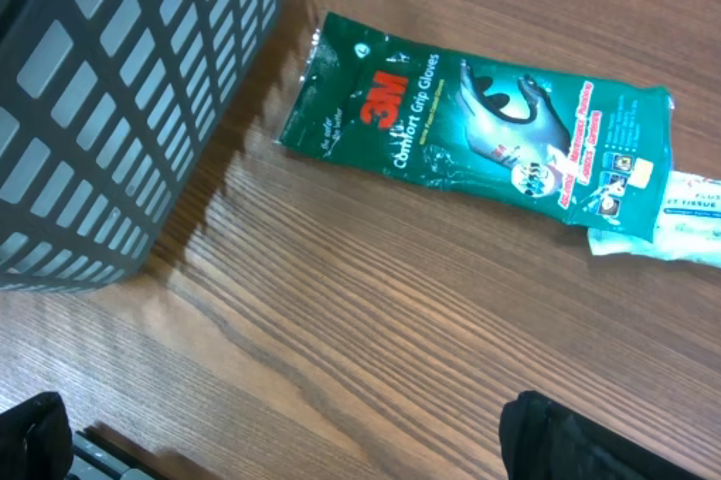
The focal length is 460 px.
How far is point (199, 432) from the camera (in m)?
0.357
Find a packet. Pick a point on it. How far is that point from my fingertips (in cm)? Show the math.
Where the fingertips would meet: pixel (288, 419), depth ≈ 9.5 cm
Packet: pixel (544, 140), depth ≈ 37.0 cm
Ahead = object depth - fingertip depth = 37.0 - 9.5 = 27.5 cm
Right of the fingertips ≈ 20.5 cm
Down from the fingertips ≈ -12.8 cm
Distance = √(ahead² + right² + down²) = √(27.5² + 20.5² + (-12.8)²) = 36.6 cm
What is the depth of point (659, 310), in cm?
36.5
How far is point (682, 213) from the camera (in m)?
0.343
